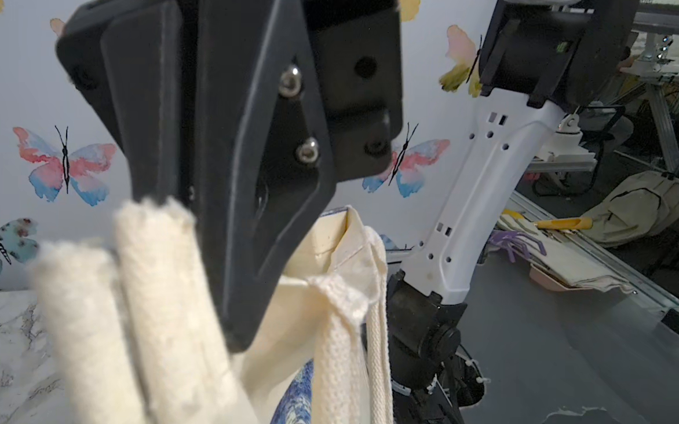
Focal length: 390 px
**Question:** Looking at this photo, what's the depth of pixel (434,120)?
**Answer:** Roughly 746 millimetres from the viewpoint.

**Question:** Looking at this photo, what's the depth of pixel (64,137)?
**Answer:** Roughly 537 millimetres from the viewpoint.

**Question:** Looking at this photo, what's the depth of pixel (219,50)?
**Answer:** Roughly 79 millimetres from the viewpoint.

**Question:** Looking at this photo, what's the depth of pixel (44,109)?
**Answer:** Roughly 514 millimetres from the viewpoint.

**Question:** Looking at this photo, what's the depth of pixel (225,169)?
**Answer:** Roughly 71 millimetres from the viewpoint.

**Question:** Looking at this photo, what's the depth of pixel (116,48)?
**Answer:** Roughly 82 millimetres from the viewpoint.

